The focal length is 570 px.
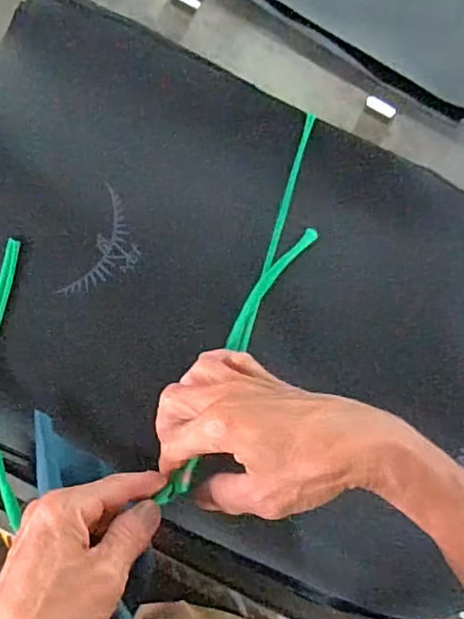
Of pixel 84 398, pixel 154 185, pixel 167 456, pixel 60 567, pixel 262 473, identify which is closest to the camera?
pixel 60 567

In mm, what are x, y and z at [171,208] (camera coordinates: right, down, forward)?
(-49, -75, 429)

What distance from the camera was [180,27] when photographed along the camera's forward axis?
576 mm

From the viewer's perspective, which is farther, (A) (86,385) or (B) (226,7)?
(B) (226,7)

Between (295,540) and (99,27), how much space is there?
0.408 m

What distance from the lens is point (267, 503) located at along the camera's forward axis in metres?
0.306

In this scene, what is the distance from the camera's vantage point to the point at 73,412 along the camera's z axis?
1.244 ft

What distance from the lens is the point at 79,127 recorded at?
0.420 metres

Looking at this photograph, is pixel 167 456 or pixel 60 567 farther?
pixel 167 456

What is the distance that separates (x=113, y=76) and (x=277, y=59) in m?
0.223

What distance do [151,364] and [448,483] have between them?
0.664 ft

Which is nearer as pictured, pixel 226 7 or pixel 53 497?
pixel 53 497

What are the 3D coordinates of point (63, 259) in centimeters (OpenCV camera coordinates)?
(-12.5, -3.5, 40.3)

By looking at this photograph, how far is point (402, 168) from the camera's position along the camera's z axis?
1.570 feet

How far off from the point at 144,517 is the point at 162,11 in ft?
1.593

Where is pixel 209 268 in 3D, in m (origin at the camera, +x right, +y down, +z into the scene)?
(-0.019, -0.028, 0.421)

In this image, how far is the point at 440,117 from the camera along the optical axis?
61.9 centimetres

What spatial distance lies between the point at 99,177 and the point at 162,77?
94mm

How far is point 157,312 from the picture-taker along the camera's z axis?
41.0 cm

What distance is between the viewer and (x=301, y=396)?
0.322 metres

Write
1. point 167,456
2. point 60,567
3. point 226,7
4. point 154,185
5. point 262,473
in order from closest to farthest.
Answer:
1. point 60,567
2. point 262,473
3. point 167,456
4. point 154,185
5. point 226,7

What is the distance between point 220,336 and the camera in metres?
0.410
